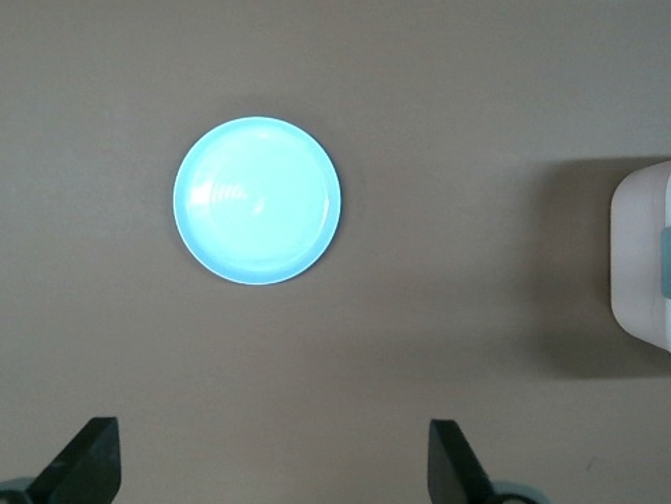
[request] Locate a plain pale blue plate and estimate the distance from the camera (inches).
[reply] (256, 202), 23.3 in
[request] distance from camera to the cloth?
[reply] This photo doesn't show any cloth.
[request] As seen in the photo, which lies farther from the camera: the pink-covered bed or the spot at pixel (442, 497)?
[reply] I don't see any pink-covered bed in this image.
